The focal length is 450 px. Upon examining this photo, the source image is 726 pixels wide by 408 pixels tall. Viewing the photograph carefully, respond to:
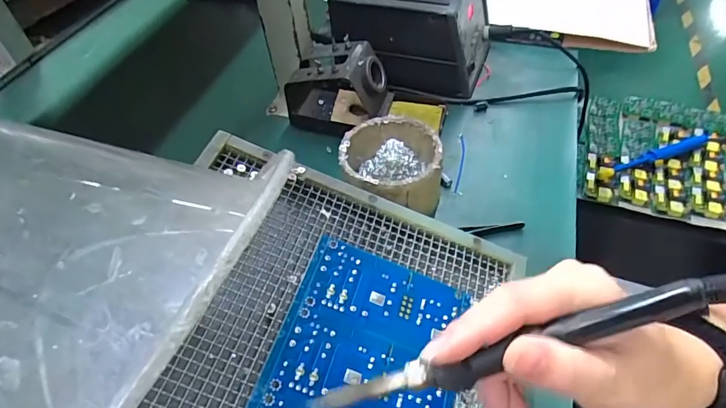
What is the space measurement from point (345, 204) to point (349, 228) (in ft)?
0.066

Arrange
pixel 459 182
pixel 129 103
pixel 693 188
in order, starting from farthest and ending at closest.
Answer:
pixel 693 188, pixel 129 103, pixel 459 182

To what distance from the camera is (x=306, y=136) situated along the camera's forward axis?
0.487 m

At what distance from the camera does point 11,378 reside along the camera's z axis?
8.8cm

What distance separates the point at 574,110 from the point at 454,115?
0.135 meters

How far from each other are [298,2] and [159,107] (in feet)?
1.806

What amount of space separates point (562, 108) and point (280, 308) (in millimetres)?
392

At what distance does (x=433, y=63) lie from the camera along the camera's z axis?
49.2 centimetres

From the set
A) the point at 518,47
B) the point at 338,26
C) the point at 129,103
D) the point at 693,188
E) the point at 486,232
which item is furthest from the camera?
the point at 693,188

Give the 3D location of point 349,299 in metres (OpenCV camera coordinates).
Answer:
(-0.008, 0.057, 0.269)

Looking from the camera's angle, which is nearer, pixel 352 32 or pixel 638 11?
pixel 352 32

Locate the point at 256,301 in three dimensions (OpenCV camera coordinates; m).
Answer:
(-0.066, 0.060, 0.276)

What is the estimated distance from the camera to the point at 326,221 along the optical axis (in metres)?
0.321

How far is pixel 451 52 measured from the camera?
1.564 ft

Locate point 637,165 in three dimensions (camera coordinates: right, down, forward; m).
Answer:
(0.635, -0.088, 1.039)

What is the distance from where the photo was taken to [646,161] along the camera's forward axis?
1.042 m

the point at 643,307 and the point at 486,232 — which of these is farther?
the point at 486,232

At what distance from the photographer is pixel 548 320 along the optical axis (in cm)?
19.9

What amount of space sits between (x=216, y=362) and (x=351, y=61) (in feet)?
0.999

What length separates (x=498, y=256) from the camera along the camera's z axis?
33.9 centimetres

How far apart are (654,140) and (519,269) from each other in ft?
3.233

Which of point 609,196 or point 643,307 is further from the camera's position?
point 609,196

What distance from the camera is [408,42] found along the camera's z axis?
1.590 feet
